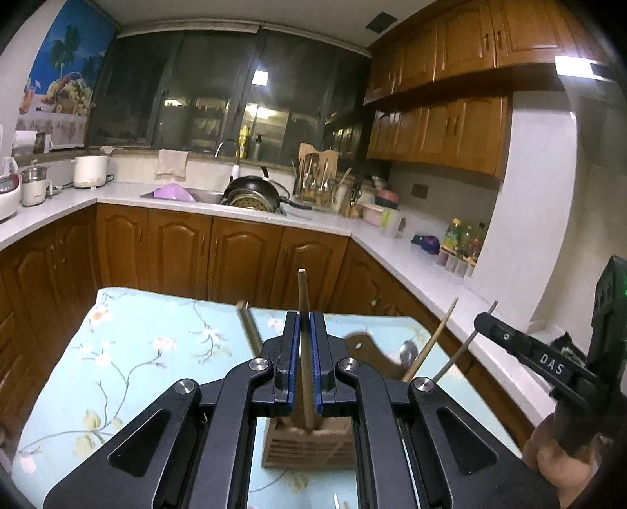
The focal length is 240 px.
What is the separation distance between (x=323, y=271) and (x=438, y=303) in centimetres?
74.9

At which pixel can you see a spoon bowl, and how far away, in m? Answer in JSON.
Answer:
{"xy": [408, 351], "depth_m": 0.238}

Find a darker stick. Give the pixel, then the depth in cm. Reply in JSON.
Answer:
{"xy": [249, 327], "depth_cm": 12.2}

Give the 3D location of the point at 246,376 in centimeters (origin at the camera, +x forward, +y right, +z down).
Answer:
(6.9, -1.7, 3.8)

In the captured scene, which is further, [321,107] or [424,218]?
[321,107]

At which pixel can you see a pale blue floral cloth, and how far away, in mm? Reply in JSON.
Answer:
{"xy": [137, 352], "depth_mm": 305}

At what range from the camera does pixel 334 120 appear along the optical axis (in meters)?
1.653

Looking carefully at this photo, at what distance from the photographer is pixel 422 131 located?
1.073 metres

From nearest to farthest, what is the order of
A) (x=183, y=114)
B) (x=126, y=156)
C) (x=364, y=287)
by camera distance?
(x=364, y=287) → (x=126, y=156) → (x=183, y=114)

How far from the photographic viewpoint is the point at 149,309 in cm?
40.8

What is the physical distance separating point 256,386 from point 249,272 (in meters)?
1.195

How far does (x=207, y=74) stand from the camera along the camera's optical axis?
1.341m

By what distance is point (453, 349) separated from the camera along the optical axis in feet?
1.681

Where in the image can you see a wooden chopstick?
(304,345)

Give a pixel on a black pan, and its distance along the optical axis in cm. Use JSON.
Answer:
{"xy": [255, 192], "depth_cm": 118.7}

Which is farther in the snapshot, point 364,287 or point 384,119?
point 384,119

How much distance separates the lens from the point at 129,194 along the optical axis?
3.503 feet

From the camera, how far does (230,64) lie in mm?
1346

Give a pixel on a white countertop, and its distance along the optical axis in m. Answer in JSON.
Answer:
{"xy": [412, 266], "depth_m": 0.897}

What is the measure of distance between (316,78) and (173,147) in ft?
3.992

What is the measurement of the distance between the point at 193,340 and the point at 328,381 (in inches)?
14.98

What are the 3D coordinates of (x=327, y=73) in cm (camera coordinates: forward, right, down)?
(149.8, 20.7, -145.9)

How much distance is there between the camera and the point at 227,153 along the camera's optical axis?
1503mm
